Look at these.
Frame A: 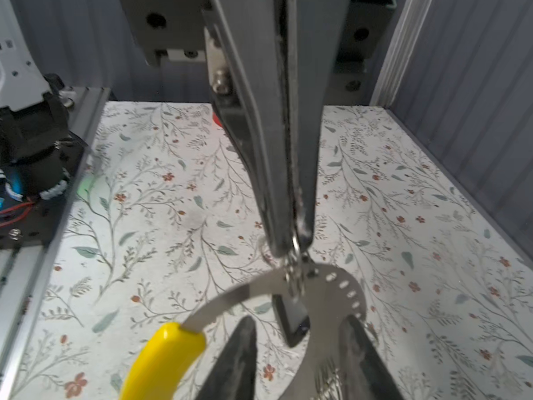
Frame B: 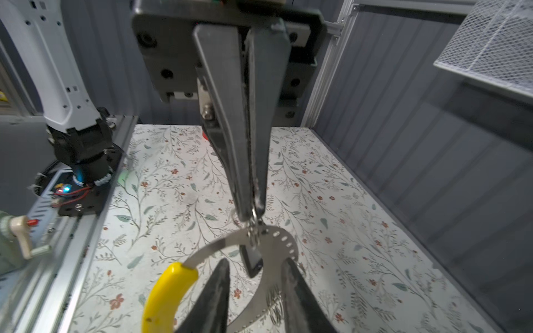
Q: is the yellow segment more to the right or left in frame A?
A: Left.
